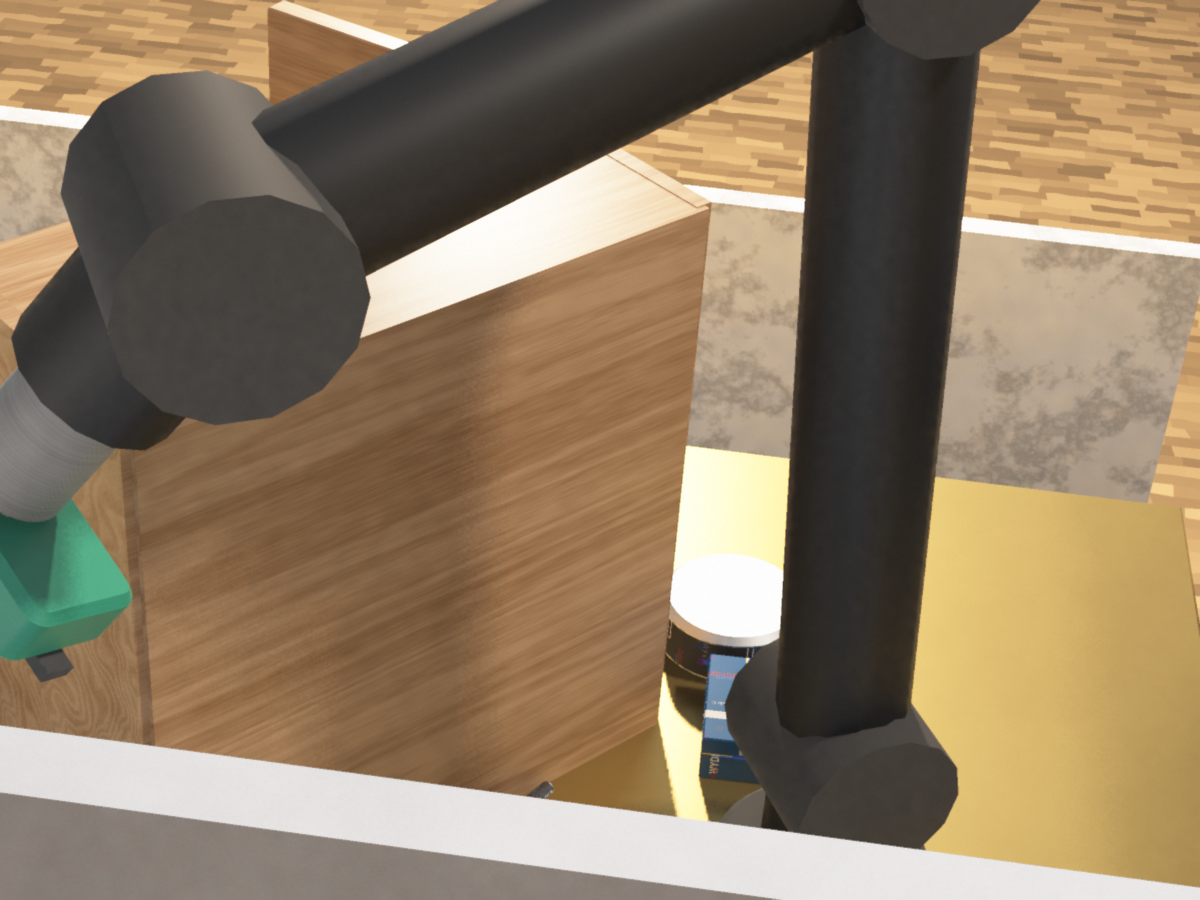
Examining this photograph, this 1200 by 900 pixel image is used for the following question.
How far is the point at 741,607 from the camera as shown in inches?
50.21

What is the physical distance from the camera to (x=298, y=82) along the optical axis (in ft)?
4.026

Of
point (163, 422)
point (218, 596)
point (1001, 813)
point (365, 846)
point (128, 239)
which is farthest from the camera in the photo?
point (1001, 813)

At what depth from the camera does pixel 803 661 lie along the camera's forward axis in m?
1.015

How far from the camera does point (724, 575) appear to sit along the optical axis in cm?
129.9

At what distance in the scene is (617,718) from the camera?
1211 millimetres

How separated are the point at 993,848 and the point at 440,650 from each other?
1.062 feet

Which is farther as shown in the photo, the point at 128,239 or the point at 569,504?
the point at 569,504

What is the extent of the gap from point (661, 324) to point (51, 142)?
677 millimetres

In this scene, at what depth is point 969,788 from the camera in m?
1.213

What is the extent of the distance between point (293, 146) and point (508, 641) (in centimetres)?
44.7

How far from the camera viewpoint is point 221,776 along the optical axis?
47.7 cm

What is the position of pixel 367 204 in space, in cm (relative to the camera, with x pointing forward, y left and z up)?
(71.9, 7.6, 8.0)

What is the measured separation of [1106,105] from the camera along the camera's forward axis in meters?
3.988

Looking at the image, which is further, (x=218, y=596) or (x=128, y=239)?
(x=218, y=596)

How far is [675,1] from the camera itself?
2.483 ft

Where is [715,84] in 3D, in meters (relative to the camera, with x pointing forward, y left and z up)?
(0.777, -0.041, 0.128)

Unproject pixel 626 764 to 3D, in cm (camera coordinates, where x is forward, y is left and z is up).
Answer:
(121.2, -1.5, -17.2)

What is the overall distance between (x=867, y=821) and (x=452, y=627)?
0.720ft

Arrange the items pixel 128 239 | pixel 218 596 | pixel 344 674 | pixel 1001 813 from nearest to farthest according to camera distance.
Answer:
pixel 128 239 → pixel 218 596 → pixel 344 674 → pixel 1001 813

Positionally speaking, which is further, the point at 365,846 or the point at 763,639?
the point at 763,639

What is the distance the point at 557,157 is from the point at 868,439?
0.238 meters

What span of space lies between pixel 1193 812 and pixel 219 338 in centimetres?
71.6
